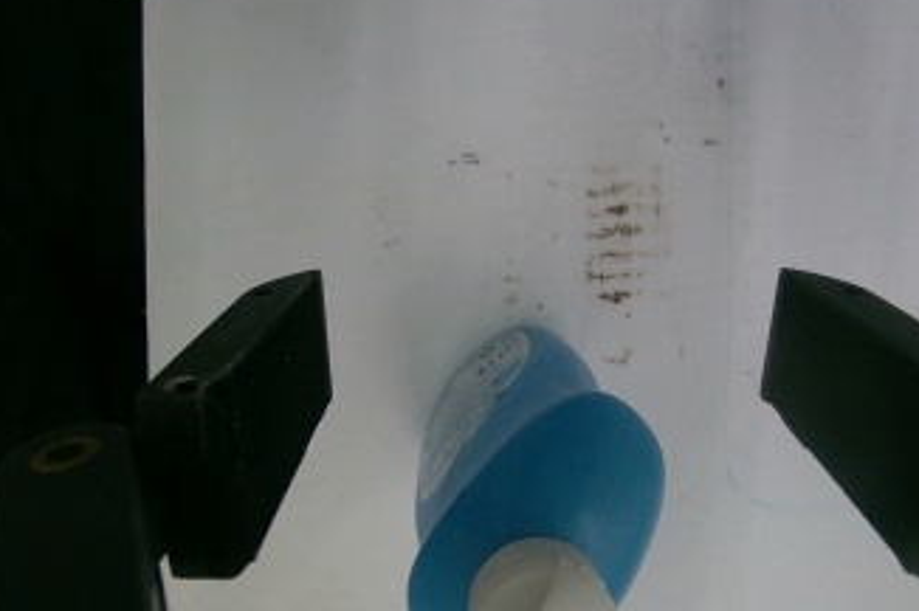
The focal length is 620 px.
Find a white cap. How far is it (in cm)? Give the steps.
Location: (537, 575)
Edge pixels: (477, 574), (596, 574)
Size in pixels = 596 − 477 = 119 px
True size ≈ 2.6 cm
Depth = focal length × true size ÷ size in pixels = 620 × 2.6 ÷ 119 = 13.5 cm
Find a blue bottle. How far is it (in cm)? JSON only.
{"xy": [542, 465], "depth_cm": 15.9}
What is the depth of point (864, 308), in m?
0.087
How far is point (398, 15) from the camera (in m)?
0.307
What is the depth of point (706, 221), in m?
0.322
